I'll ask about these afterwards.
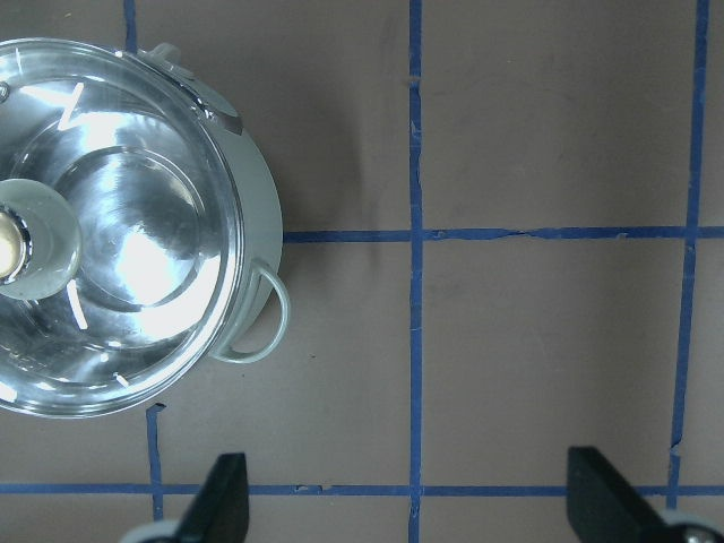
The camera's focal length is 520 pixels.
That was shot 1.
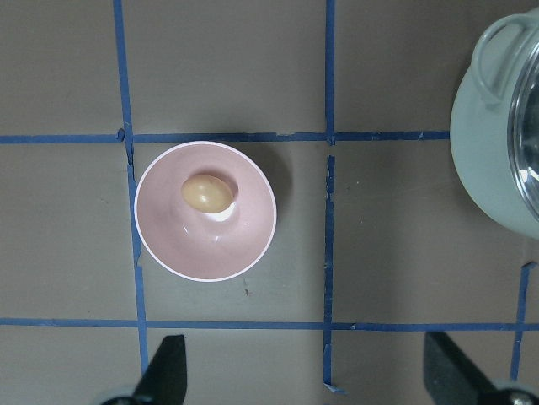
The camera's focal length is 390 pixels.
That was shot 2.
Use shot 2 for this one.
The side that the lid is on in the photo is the right.
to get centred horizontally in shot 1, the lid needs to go right.
